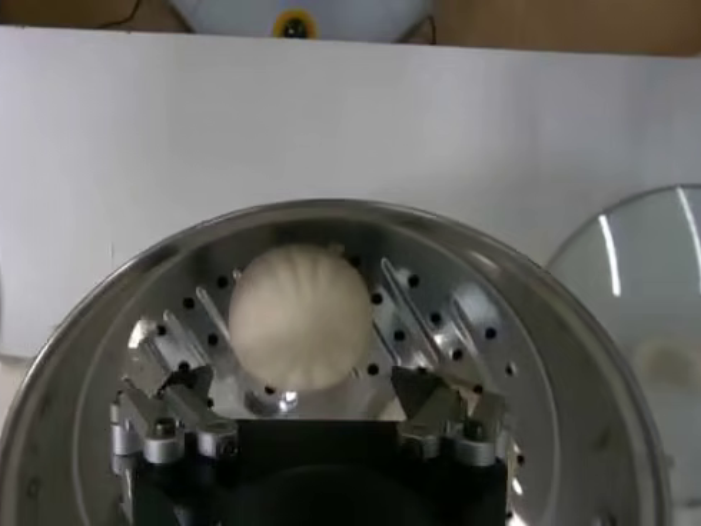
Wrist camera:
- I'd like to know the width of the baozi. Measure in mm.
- The width across the baozi works out to 73mm.
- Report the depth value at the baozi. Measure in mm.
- Along the camera's viewing axis, the baozi is 220mm out.
